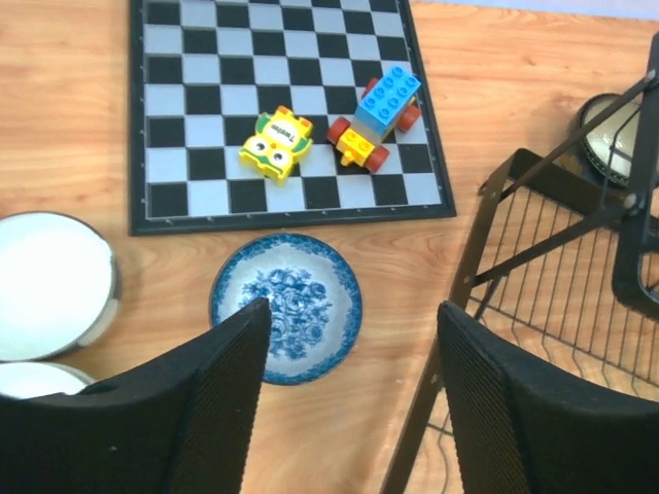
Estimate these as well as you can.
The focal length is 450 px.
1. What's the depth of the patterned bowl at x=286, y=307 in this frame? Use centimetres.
About 39.7 centimetres.
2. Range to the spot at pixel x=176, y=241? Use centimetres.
Depth: 42.4 centimetres.
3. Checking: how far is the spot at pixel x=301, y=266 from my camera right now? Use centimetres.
Its depth is about 39.3 centimetres.
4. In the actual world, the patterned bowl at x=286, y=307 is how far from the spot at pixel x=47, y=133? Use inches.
Best guess: 11.2 inches.
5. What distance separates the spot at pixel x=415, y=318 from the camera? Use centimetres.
It's 43.9 centimetres away.
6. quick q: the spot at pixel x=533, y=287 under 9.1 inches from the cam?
no
